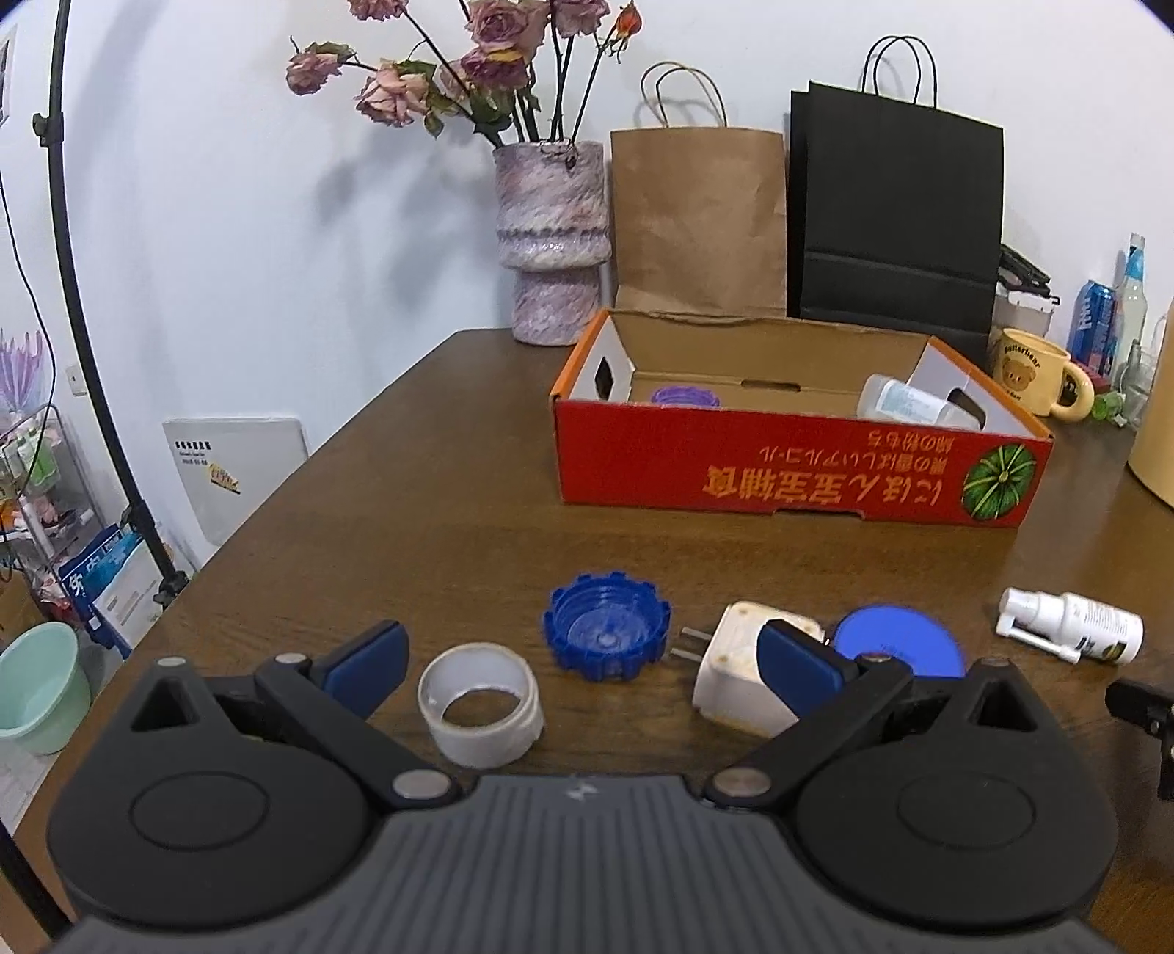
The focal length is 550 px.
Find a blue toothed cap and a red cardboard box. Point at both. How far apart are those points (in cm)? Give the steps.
Blue toothed cap: pixel (607, 632), depth ≈ 23.9 cm
Red cardboard box: pixel (800, 470), depth ≈ 30.3 cm
Offset across the image ≈ 13.8 cm
Depth offset = 30.3 − 23.9 = 6.4 cm
Total distance = √(offset across the image² + depth offset²) = √(13.8² + 6.4²) = 15.2 cm
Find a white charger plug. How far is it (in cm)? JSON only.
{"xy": [742, 679], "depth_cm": 18.5}
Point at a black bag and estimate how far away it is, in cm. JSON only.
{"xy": [896, 213], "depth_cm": 48.1}
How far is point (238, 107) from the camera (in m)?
0.590
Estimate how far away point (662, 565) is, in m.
0.293
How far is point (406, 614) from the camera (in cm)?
26.5
